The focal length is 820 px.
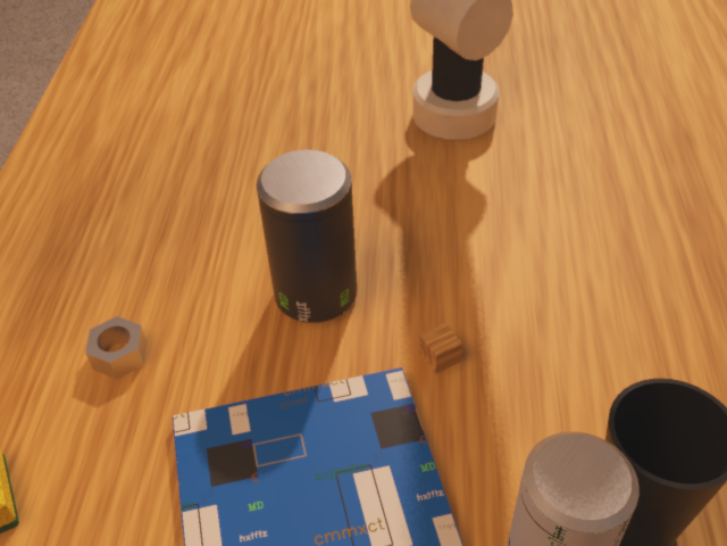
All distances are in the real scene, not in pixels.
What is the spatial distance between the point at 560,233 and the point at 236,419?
12.33 inches

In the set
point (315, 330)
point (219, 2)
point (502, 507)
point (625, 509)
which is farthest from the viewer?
point (219, 2)

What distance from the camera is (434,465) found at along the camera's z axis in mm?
531

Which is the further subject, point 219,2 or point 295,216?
point 219,2

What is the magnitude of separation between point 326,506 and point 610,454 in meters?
0.19

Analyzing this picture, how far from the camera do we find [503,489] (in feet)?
1.74

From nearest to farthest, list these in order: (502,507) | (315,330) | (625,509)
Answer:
1. (625,509)
2. (502,507)
3. (315,330)

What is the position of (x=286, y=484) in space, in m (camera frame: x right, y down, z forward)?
(-0.049, 0.135, 0.524)

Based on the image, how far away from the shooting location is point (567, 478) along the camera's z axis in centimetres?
38.7

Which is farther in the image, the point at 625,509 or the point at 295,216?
the point at 295,216

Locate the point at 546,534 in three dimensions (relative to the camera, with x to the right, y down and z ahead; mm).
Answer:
(86, 122, 387)

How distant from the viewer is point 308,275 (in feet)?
1.93

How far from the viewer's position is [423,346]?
1.948ft

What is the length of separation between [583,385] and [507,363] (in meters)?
0.06

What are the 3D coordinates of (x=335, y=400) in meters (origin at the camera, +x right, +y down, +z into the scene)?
(-0.019, 0.089, 0.567)

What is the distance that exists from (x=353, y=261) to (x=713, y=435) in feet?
0.89

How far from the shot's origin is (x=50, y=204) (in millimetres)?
736

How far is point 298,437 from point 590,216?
1.064ft

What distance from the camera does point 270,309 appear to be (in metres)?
0.64

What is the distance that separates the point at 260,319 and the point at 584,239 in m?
0.28

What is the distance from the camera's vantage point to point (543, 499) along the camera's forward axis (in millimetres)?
380

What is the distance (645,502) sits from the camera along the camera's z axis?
0.44 m
